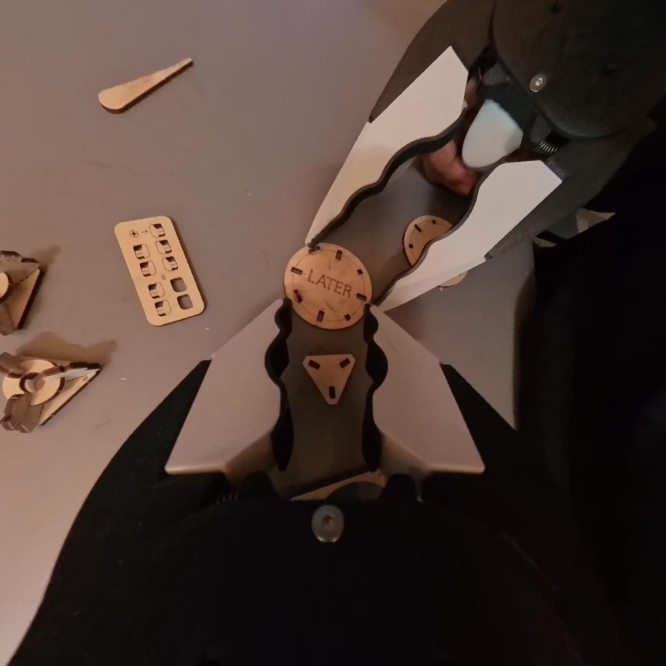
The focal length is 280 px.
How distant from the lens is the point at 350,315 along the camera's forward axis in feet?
0.531

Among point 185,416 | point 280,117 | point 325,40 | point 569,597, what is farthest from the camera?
point 325,40

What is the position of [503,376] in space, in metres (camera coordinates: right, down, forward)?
(0.116, 0.030, 0.190)

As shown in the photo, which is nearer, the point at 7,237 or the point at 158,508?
the point at 158,508

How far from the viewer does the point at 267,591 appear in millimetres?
42

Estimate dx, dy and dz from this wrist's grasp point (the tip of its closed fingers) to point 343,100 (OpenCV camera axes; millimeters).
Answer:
(7, -150, 45)

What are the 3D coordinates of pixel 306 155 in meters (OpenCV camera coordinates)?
(-0.017, -0.114, 0.178)

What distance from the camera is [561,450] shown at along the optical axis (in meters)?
0.164

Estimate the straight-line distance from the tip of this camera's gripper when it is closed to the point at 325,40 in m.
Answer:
0.207

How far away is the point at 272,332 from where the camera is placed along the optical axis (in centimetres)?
10.8

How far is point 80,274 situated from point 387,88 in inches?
6.32

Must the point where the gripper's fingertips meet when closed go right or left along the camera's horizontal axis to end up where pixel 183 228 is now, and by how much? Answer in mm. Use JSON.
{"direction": "left", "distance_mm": 78}

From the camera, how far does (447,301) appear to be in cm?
18.9

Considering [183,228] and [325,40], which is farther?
[325,40]

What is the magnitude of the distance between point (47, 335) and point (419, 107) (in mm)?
187

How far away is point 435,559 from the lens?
4.6 cm

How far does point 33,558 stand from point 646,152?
37.4cm

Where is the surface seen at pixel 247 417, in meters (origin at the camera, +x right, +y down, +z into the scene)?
(-0.023, 0.023, 0.074)

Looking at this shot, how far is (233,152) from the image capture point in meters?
0.163

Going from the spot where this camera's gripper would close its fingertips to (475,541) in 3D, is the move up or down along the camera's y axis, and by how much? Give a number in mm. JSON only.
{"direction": "down", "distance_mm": 50}

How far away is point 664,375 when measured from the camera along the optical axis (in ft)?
0.450

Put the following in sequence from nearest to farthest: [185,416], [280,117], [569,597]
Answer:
[569,597] → [185,416] → [280,117]

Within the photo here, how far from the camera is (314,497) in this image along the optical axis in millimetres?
133

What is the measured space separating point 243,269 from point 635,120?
6.88 inches

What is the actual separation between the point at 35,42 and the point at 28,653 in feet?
0.793

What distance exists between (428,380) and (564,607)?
5.3cm

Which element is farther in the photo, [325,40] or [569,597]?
[325,40]
